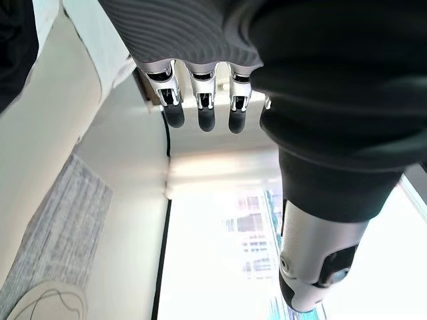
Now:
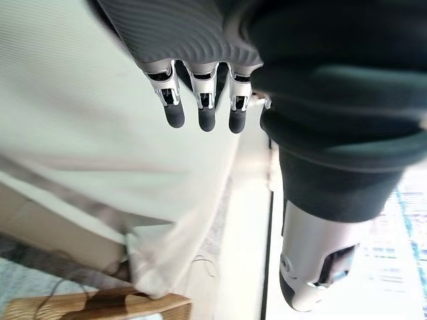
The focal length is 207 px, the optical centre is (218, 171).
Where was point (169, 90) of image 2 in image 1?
on the gripper
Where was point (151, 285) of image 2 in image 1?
out of view
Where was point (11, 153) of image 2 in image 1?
out of view
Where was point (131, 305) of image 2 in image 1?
out of view
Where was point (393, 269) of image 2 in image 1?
[263, 259]
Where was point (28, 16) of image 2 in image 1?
out of view
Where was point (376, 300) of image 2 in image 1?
[252, 289]
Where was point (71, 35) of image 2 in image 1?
out of view
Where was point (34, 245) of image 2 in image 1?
out of view
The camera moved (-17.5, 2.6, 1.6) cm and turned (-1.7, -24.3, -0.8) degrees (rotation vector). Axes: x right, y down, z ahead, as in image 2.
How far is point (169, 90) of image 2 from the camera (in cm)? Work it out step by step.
In image 1: it moves with the camera, so can't triangulate
Estimated depth ≈ 13.7 cm
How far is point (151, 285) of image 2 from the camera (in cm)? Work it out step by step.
In image 1: out of view, so can't triangulate
Estimated depth ≈ 47.9 cm
